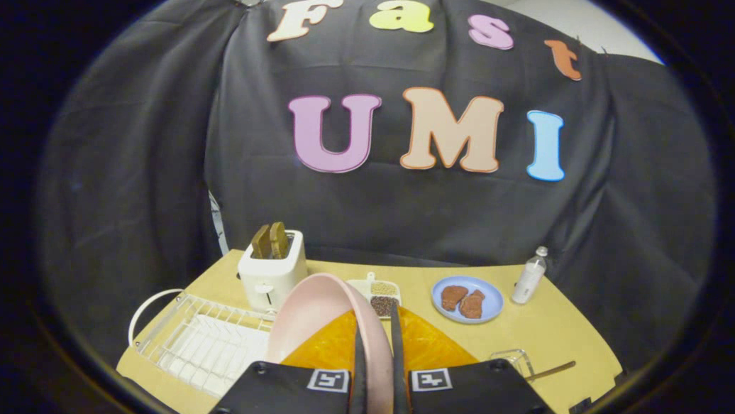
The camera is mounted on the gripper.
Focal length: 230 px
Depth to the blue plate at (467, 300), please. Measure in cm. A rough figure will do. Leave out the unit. 52
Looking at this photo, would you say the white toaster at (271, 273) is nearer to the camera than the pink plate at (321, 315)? No.
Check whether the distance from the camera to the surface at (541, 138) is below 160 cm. Yes.
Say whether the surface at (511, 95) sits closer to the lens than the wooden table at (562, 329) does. No.
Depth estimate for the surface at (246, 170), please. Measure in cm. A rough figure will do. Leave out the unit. 79
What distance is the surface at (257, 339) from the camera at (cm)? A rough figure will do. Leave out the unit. 36
